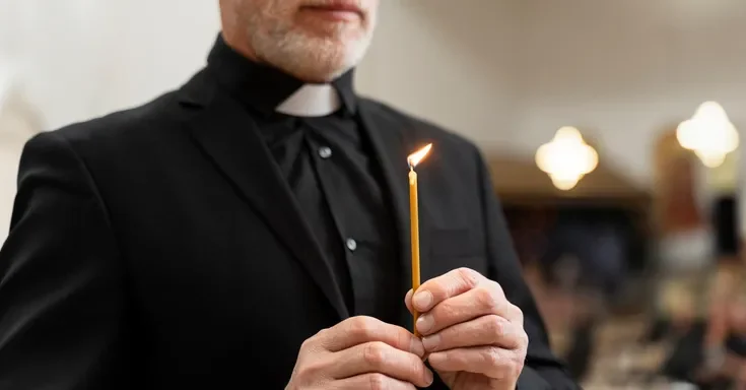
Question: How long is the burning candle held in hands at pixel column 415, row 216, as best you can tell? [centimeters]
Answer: 17 cm

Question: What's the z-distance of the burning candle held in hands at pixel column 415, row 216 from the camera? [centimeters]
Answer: 115 cm

